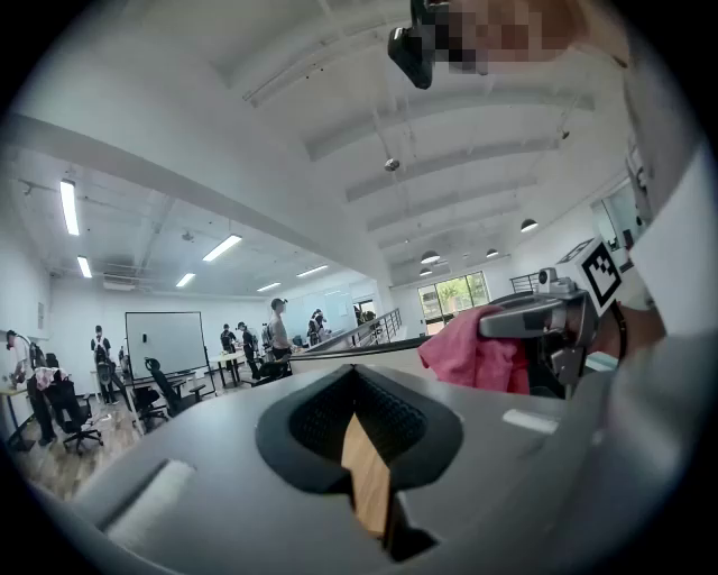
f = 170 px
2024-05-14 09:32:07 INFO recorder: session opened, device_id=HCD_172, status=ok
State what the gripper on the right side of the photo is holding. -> The gripper on the right is holding a pinkish-red cloth.
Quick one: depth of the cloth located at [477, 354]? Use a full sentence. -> The distance between the camera and the cloth located at [477, 354] comes out to 0.17m.
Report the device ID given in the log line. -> The device ID in the log line is HCD_172.
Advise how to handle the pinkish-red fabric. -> Pinch it firmly by an edge or fold and lift it slowly so it does not slip or snag.
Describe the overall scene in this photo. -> A wide-angle camera looks out over a bright, white-walled room with a high ceiling and strip lights. Several people stand in the background among office chairs, tables and a whiteboard. Gripper hardware fills the foreground, and a pinkish-red cloth hangs at the right.
